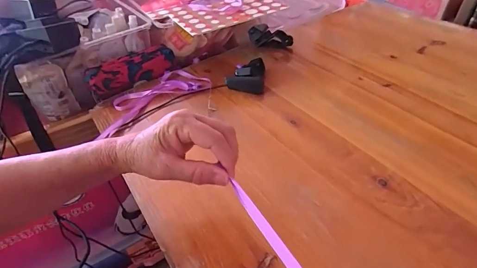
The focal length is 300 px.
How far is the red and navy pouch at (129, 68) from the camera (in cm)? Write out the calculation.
Opposite edges: (89, 86), (173, 52)
Physical span ≈ 18.6 cm
Span in pixels = √((173 − 89)² + (86 − 52)²) = 91 px
Depth = focal length × physical span ÷ span in pixels = 300 × 18.6 ÷ 91 = 61.3 cm
